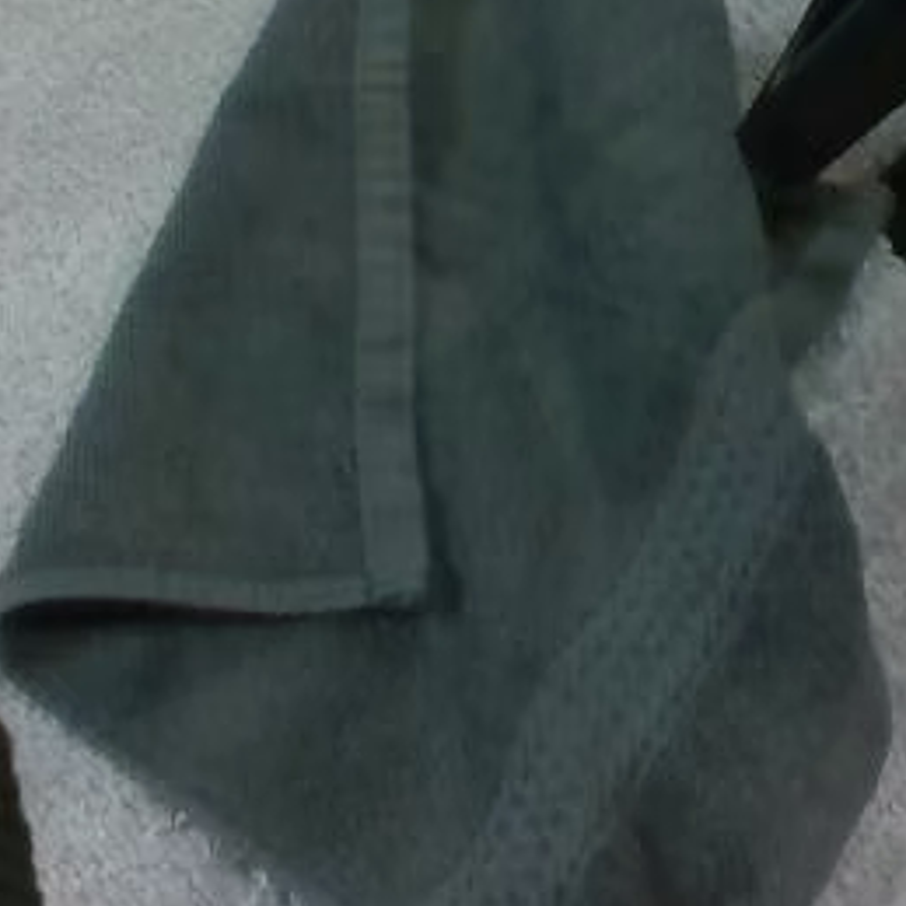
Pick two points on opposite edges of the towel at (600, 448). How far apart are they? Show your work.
Actual span ≈ 18.1 cm
Edges: (170, 224), (859, 583)
Span in pixels = sqrt((859 - 170)^2 + (583 - 224)^2) = 777 px
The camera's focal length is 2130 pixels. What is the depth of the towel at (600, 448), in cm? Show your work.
Distance from the camera = focal length * actual span / span in pixels = 2130 * 18.1 / 777 = 49.6 cm
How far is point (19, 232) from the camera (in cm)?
50.7
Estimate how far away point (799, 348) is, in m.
0.490
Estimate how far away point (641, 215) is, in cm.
49.5
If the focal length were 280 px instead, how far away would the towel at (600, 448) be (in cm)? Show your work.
Distance from the camera = focal length * actual span / span in pixels = 280 * 18.1 / 777 = 6.5 cm
